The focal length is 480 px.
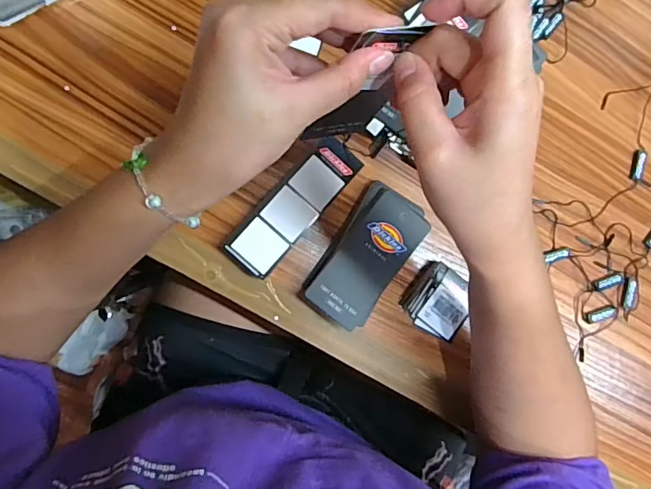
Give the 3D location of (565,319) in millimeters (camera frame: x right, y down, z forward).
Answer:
(217, 68, 435)

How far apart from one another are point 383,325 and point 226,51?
0.28m

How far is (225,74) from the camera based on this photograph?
0.668ft

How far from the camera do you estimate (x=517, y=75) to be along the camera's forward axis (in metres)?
0.20

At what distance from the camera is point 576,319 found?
436 mm

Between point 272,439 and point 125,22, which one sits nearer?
point 272,439

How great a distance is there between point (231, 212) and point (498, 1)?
25.8 centimetres

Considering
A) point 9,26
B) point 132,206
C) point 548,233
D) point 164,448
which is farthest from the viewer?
point 548,233

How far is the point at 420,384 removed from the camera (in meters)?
0.41

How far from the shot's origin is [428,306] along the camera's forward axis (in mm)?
395

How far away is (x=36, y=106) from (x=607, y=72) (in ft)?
1.61

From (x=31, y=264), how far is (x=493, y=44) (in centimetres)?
25.9

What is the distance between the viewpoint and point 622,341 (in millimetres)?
439

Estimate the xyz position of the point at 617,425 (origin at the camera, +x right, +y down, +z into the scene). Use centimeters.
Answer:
(26.7, 16.6, 44.0)

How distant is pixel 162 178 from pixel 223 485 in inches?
6.50

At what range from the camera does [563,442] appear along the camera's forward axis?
323 millimetres

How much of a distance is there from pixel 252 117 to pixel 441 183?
0.09 m

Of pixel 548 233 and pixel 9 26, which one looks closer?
pixel 9 26

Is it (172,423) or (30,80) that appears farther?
(30,80)

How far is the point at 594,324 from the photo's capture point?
43.7 cm

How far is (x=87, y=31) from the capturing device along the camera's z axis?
381mm

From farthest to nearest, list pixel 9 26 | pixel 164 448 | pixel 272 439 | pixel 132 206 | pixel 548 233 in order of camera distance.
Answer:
pixel 548 233 > pixel 9 26 > pixel 272 439 > pixel 164 448 > pixel 132 206

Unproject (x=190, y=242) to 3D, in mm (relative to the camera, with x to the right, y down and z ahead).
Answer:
(-109, -2, 386)
